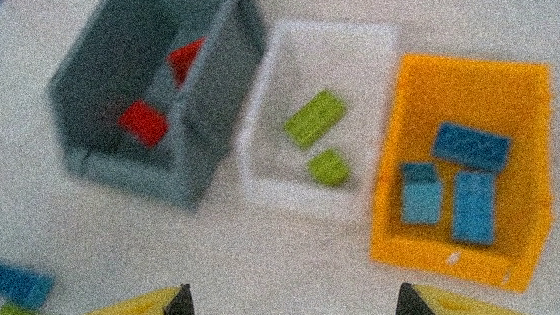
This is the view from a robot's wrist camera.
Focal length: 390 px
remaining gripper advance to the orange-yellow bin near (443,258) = 176 millimetres
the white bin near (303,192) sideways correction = right 11 millimetres
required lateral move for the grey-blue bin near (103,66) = left
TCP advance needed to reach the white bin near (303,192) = 235 millimetres
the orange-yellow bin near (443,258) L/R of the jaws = right
